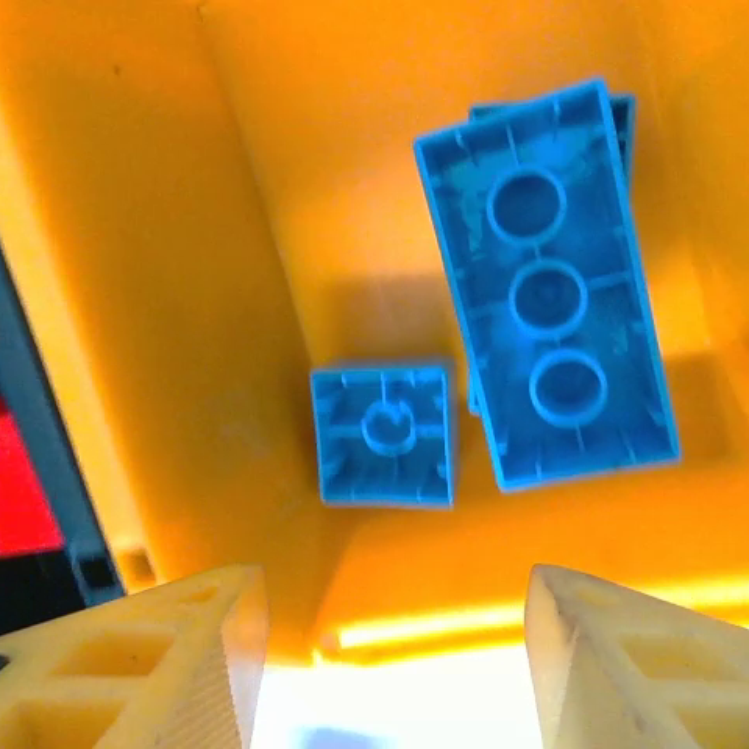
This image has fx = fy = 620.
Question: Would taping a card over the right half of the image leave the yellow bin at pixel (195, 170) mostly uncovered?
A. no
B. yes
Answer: B

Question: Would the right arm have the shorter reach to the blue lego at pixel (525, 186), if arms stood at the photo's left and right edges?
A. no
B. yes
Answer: B

